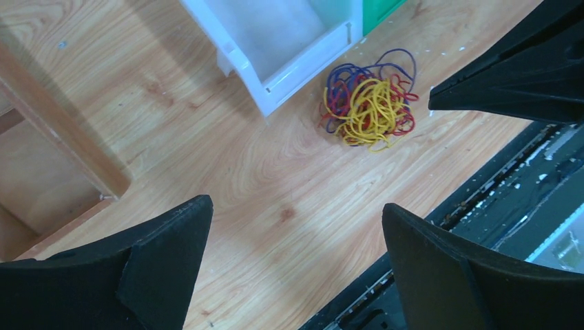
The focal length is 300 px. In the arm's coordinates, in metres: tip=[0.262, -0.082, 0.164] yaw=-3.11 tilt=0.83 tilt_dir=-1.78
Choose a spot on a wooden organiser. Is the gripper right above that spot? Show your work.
Wooden organiser: pixel (63, 181)
Spot straight below the gripper: (260, 174)
Error right in the image ≈ -0.168 m
Error up in the image ≈ -0.004 m
Image right, in the arm's axes = (cos(yaw), sin(yaw)) = (cos(-3.11), sin(-3.11)) = (-1.000, -0.032)
Image up, in the arm's axes = (-sin(yaw), cos(yaw)) = (0.032, -1.000)
Move = error right × image right + error up × image up = -0.168 × (-1.000, -0.032) + (-0.004) × (0.032, -1.000) = (0.168, 0.009) m
New position = tip + move = (0.262, -0.082) + (0.168, 0.009) = (0.430, -0.073) m
Length of the move = √(0.168² + 0.009²) = 0.168 m
Lined up (within 0.02 m)? 0.168 ≥ 0.02, so no
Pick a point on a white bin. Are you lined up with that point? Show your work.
White bin: pixel (278, 38)
Spot straight below the gripper: (260, 174)
Error right in the image ≈ 0.016 m
Error up in the image ≈ 0.133 m
Image right, in the arm's axes = (cos(yaw), sin(yaw)) = (cos(-3.11), sin(-3.11)) = (-1.000, -0.032)
Image up, in the arm's axes = (-sin(yaw), cos(yaw)) = (0.032, -1.000)
Move = error right × image right + error up × image up = 0.016 × (-1.000, -0.032) + 0.133 × (0.032, -1.000) = (-0.012, -0.134) m
New position = tip + move = (0.262, -0.082) + (-0.012, -0.134) = (0.250, -0.216) m
Length of the move = √((-0.012)² + (-0.134)²) = 0.135 m
Lined up (within 0.02 m)? 0.135 ≥ 0.02, so no
